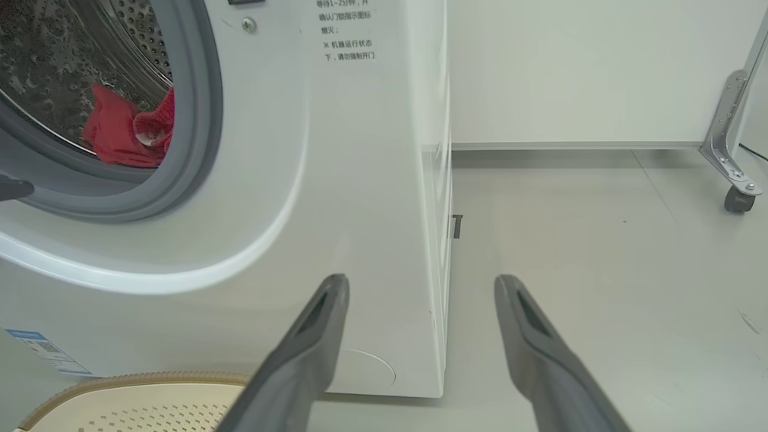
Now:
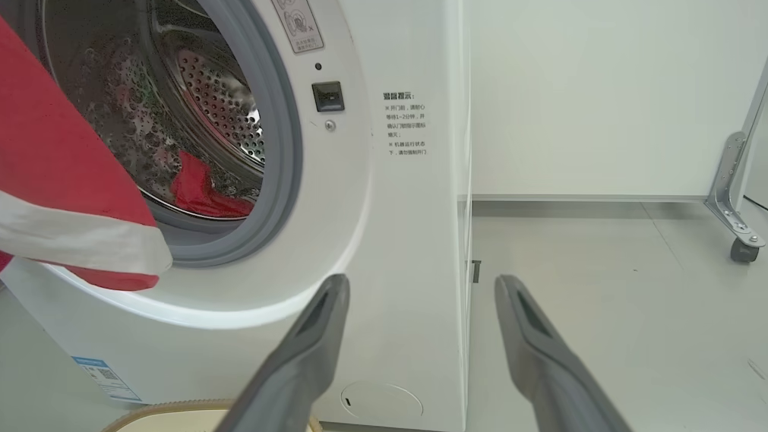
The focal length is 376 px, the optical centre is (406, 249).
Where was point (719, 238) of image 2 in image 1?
[713, 187]
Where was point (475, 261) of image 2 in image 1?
[456, 215]
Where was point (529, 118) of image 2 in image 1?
[515, 55]
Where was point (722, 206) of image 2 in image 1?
[717, 152]
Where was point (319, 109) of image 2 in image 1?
[232, 1]
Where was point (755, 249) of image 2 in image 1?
[751, 197]
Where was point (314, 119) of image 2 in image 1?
[228, 17]
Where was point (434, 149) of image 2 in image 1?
[385, 51]
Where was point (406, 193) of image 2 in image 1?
[352, 115]
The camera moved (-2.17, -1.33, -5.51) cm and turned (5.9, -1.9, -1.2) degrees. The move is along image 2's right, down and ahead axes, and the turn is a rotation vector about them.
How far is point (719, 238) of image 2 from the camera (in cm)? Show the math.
Same point in image 1: (713, 187)
Lens distortion: too large to triangulate
Depth by eye ≈ 79.4 cm
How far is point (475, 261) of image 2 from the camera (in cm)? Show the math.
Same point in image 1: (456, 215)
Lens distortion: small
Corrected for the turn = (456, 215) rotated by (-5.9, 1.9, 1.2) degrees = (469, 255)
Parallax in x = 469 - 475 = -6 px, too small to triangulate
Depth by eye ≈ 79.9 cm
